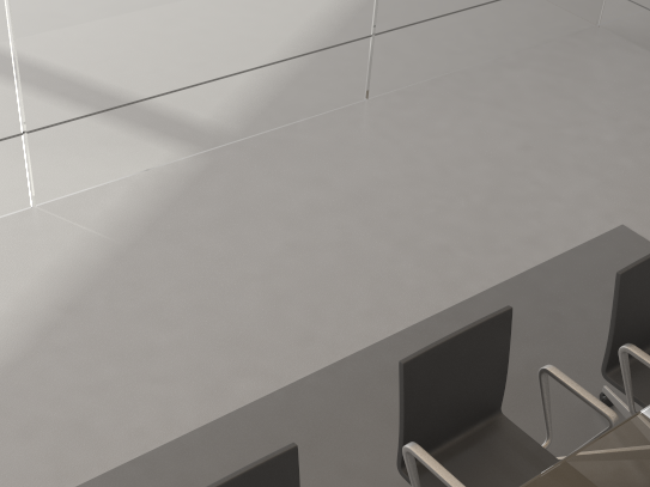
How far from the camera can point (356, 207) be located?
4.80 m

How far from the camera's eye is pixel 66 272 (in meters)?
4.28

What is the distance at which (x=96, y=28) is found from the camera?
14.4ft

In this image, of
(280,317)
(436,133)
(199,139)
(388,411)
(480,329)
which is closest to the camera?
(480,329)

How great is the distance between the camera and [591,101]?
580 cm

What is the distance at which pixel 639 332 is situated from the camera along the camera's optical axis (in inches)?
133

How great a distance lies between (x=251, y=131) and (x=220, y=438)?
79.8 inches

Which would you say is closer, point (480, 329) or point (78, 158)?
point (480, 329)

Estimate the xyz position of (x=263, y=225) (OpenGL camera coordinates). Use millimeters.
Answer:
(-265, 76, -4637)

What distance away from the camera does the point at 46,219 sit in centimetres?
456

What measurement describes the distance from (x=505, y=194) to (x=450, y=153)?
41 centimetres

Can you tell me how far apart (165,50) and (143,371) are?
1.53 metres

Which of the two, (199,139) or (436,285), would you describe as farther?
(199,139)

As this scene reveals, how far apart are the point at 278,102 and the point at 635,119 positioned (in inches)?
75.7

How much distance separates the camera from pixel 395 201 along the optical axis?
4865mm

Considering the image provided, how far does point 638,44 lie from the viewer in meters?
6.41

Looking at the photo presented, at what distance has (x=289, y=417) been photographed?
3694 millimetres

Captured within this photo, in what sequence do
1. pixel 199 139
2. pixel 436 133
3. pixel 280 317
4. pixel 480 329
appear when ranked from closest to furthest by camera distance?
pixel 480 329, pixel 280 317, pixel 199 139, pixel 436 133

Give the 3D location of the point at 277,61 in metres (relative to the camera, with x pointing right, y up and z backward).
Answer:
(-0.23, 0.86, -5.10)

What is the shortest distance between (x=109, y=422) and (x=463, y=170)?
2.27m

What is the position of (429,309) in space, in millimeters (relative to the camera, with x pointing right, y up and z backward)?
(418, -265, -4244)

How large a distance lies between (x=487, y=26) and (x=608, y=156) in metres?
1.10

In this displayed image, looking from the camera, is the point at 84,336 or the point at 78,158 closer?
the point at 84,336
